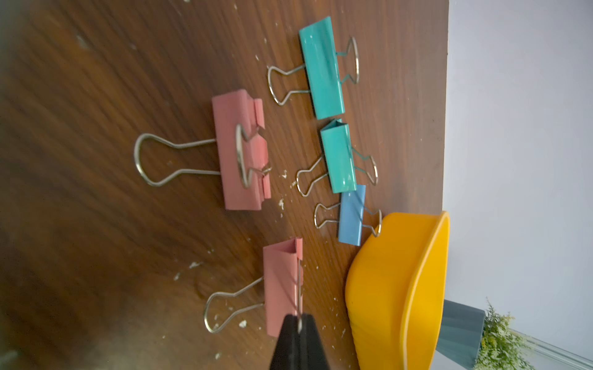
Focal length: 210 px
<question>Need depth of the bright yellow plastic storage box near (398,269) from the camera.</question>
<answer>About 183 millimeters.</answer>
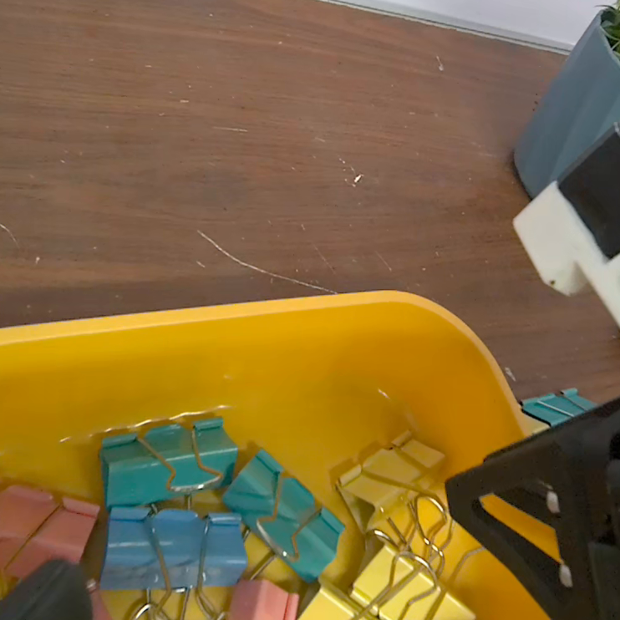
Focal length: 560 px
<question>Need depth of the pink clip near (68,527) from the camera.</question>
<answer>About 207 millimeters.</answer>
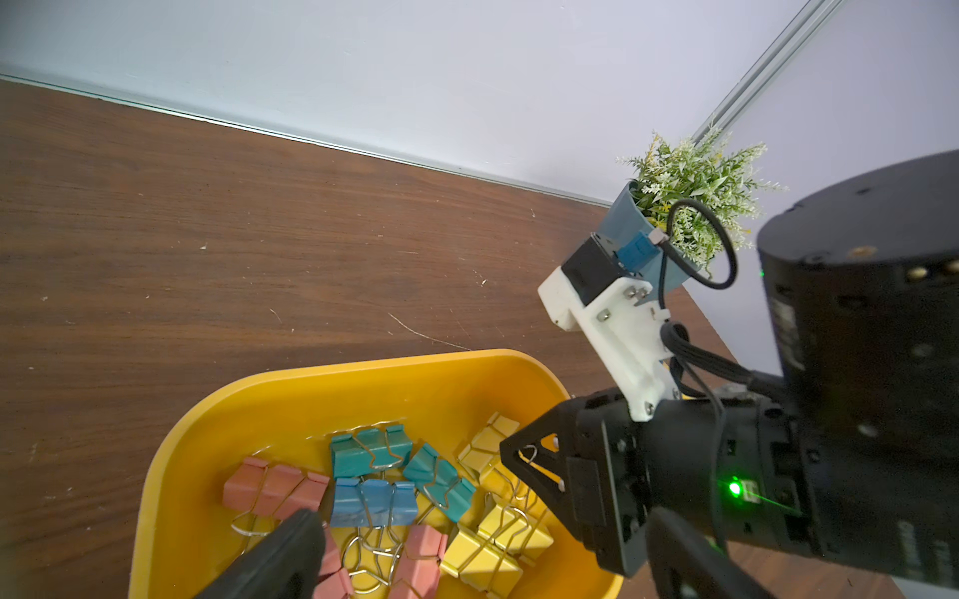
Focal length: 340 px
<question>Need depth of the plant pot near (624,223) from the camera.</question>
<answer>About 398 millimeters.</answer>
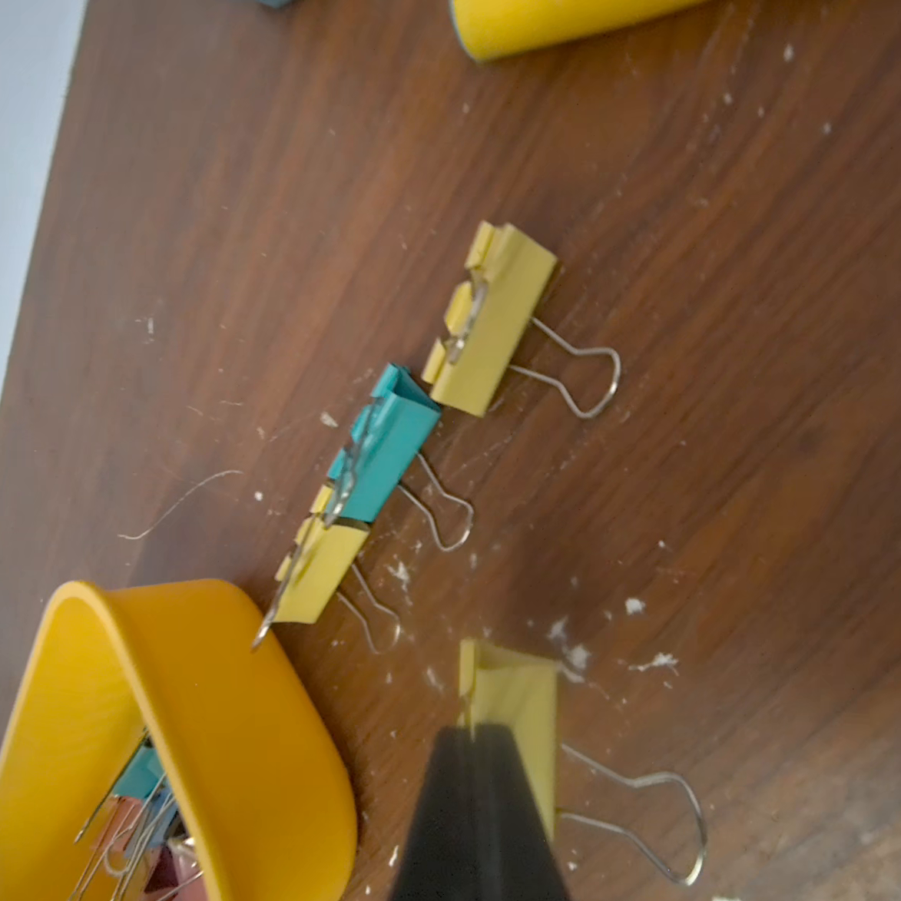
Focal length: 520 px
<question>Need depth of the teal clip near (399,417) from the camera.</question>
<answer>About 174 millimeters.</answer>
